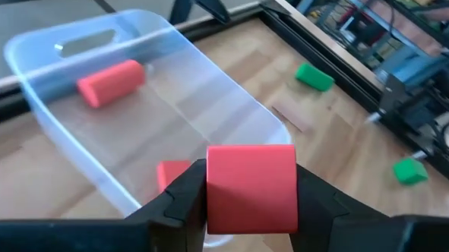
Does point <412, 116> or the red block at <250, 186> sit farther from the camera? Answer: Point <412, 116> is further.
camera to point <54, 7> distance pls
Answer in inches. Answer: I'd say 55.1in.
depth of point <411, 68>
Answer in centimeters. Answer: 124.6cm from the camera.
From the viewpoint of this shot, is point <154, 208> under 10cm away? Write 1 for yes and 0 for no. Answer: 1
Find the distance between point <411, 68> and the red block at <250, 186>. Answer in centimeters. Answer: It comes to 152.3cm.
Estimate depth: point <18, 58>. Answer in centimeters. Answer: 17.3cm or so.
